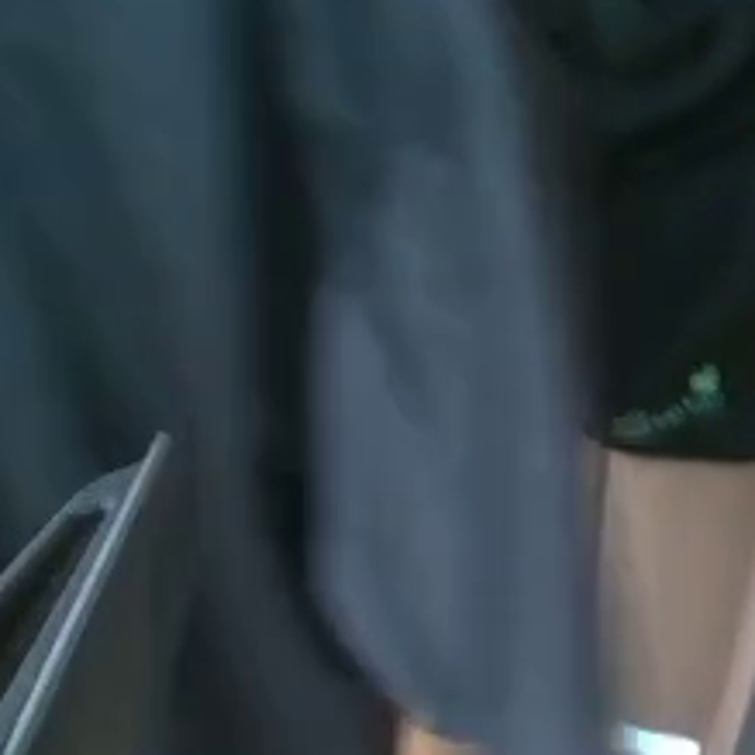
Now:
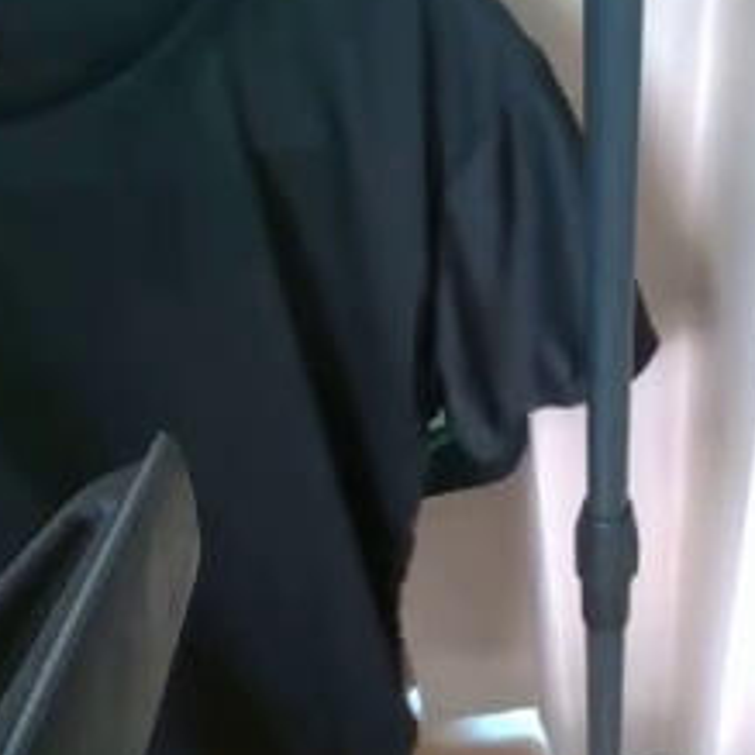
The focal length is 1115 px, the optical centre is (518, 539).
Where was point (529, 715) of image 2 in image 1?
[691, 749]
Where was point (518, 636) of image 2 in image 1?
[717, 659]
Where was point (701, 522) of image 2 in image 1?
out of view
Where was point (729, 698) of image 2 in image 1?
out of view
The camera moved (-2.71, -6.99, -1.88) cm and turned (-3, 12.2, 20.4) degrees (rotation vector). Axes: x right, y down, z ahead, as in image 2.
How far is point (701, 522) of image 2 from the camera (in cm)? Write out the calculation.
In image 1: out of view, so can't triangulate
Depth ≈ 87.2 cm
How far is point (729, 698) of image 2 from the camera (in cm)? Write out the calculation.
In image 1: out of view, so can't triangulate
Depth ≈ 95.1 cm
